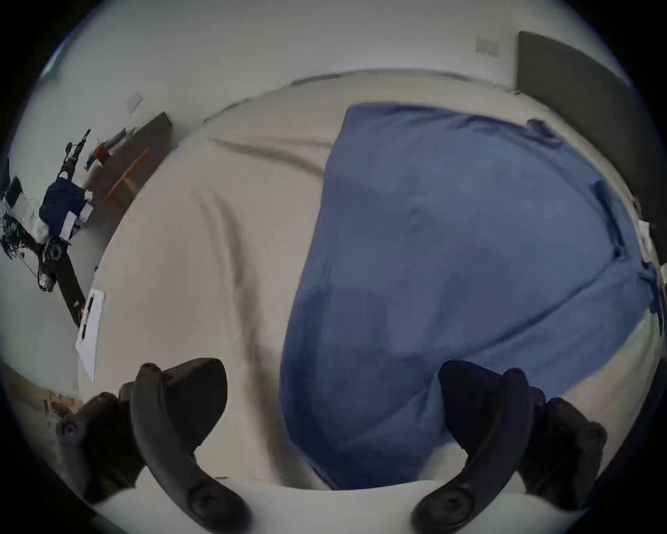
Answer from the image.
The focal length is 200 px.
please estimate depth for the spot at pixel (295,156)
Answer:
Around 22.7 cm.
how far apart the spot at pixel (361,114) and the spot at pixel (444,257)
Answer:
My estimate is 28.9 cm.
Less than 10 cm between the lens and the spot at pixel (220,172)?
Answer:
Nope.
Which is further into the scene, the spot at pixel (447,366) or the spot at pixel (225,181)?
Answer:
The spot at pixel (225,181), I'd say.
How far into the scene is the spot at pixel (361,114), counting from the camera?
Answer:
I'd say 26.4 cm.
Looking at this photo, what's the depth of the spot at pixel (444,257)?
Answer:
Close to 12.0 cm.
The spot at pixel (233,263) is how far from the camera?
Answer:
Roughly 16.3 cm from the viewpoint.
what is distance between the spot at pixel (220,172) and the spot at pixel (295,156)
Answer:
14.3 cm or so.
